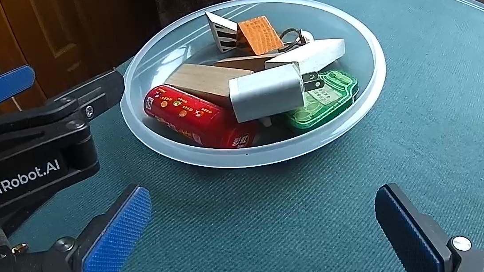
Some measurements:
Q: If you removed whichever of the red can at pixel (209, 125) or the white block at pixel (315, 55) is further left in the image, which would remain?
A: The white block
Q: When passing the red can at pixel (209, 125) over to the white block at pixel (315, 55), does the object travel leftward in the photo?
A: No
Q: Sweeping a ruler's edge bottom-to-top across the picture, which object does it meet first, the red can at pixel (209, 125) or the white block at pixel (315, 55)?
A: The red can
